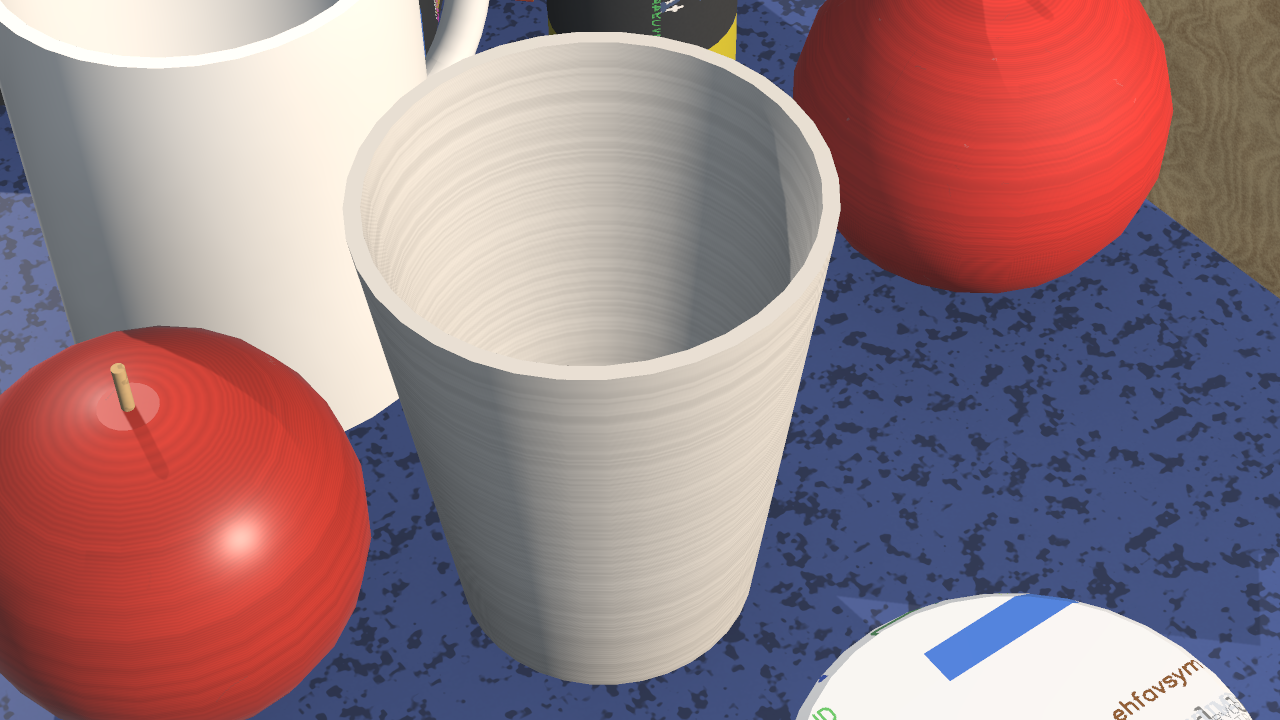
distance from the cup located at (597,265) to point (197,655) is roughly 11.1 centimeters
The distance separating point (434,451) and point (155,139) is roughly 8.0 centimeters.
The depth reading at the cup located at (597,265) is 46.3 centimeters.
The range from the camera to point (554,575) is 42.8 centimeters.
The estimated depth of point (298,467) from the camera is 42.1 centimeters.
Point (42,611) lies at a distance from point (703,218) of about 14.2 centimeters.
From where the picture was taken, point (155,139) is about 43.4 centimeters away.
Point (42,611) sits 40.9 centimeters from the camera.
